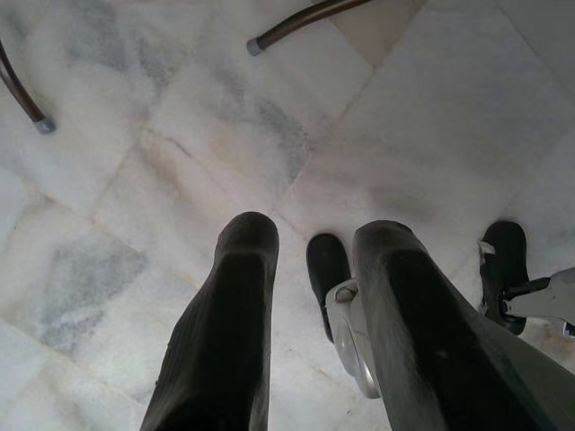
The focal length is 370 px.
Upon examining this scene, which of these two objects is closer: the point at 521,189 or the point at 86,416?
the point at 521,189

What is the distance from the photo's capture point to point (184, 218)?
64.4cm

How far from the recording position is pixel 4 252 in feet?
2.182

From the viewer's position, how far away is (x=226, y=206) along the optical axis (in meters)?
0.639

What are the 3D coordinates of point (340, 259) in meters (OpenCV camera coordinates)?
(0.083, 0.072, 0.595)

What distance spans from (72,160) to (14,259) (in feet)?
0.701

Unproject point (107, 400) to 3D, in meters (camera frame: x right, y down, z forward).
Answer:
(-0.336, 0.342, 0.668)

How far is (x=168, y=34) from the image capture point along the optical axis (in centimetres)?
63.1

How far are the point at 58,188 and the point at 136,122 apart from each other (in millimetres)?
185

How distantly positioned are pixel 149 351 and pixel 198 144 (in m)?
0.383

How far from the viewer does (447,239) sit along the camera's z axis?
0.627 metres

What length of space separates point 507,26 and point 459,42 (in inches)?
3.28

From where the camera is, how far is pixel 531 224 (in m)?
0.621

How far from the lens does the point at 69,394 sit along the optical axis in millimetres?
671

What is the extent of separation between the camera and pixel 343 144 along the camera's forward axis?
62.5cm

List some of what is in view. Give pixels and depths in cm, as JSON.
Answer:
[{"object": "pale marble floor", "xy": [180, 152], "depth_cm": 63.9}]
